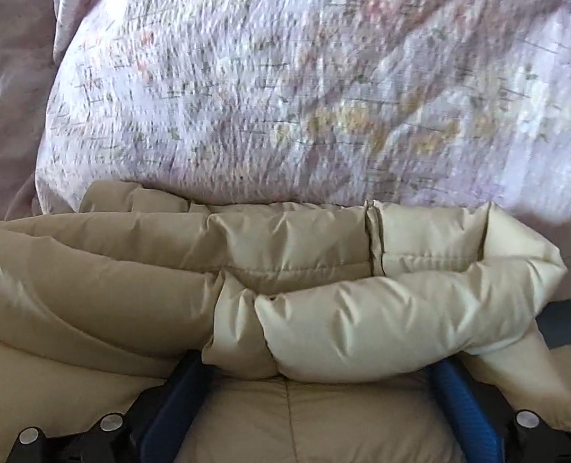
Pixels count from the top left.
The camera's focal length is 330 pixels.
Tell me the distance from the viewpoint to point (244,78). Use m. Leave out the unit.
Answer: 0.092
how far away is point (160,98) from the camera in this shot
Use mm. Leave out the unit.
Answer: 104
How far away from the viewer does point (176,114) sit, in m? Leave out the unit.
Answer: 0.106
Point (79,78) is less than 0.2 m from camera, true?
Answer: yep
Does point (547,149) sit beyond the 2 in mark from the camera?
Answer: yep
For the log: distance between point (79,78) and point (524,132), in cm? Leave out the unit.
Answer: 18.0
